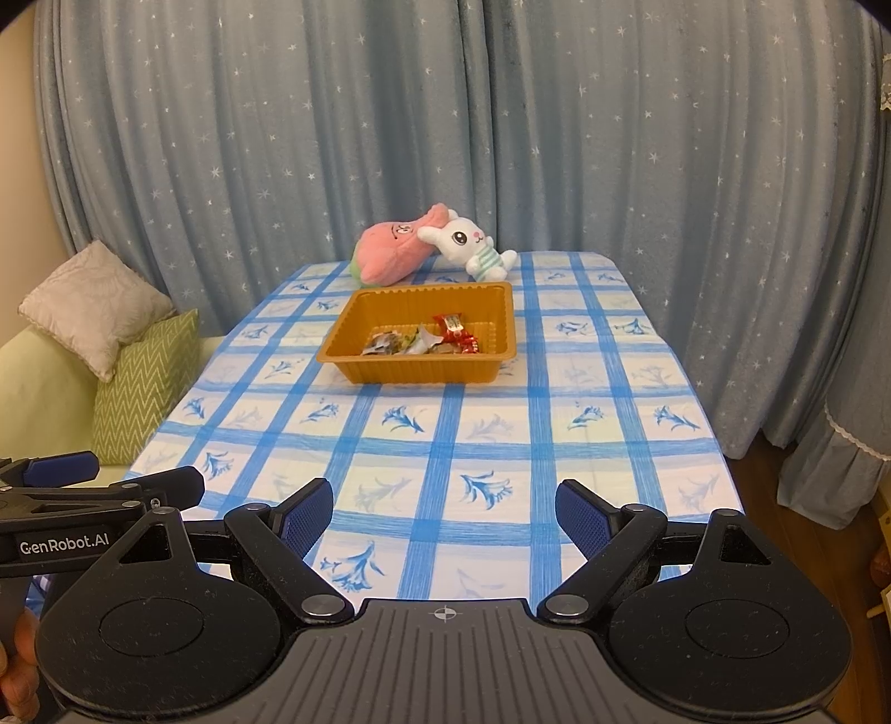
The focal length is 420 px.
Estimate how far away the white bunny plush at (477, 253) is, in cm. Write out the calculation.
Real span ~ 15.2 cm
Endpoints: (441, 228), (507, 274)
Span in pixels = sqrt((507 - 441)**2 + (274 - 228)**2) = 80 px
Depth = focal length * real span / span in pixels = 420 * 15.2 / 80 = 79.8 cm
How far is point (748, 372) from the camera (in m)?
1.083
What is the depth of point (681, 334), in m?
1.144
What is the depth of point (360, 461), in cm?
47.4
